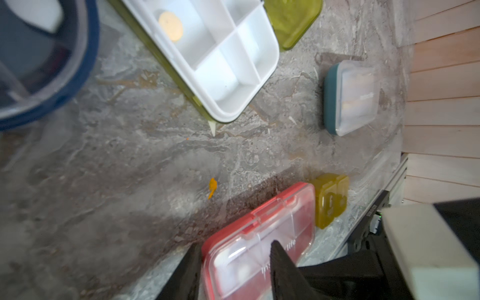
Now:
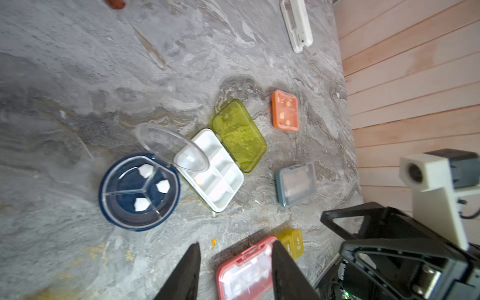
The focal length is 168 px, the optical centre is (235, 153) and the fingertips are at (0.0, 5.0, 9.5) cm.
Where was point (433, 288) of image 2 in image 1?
out of view
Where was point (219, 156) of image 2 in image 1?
out of view
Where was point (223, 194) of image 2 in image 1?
[234, 86]
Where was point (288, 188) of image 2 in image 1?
[346, 101]
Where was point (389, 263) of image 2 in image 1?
out of view
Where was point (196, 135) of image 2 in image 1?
out of view
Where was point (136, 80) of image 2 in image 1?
out of view
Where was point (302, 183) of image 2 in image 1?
[365, 96]
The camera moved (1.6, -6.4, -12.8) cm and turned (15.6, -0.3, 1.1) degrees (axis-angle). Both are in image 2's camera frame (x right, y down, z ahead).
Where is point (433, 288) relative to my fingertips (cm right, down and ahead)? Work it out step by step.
In image 1: out of view, so can't triangulate
Estimated depth ≈ 14.6 cm
Right of the camera ≈ 17.3 cm
Down from the camera ≈ 11.0 cm
Offset = (right, down, depth) - fingertips = (17.3, 11.0, 14.6) - (0.0, 5.0, 9.5) = (17.3, 6.0, 5.1) cm
Is that point where the fingertips would close? no
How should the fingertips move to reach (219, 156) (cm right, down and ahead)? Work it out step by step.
In image 1: out of view, so can't triangulate
Estimated depth ≈ 22.8 cm
Right of the camera = (x - centre x) * depth / focal length = (219 - 235) * 22.8 / 168 = -2.2 cm
Down from the camera = (y - centre y) * depth / focal length = (156 - 153) * 22.8 / 168 = 0.4 cm
Offset = (right, down, depth) - fingertips = (-2.2, 0.4, 22.8) - (0.0, 5.0, 9.5) = (-2.2, -4.6, 13.3) cm
Is that point where the fingertips would close? no
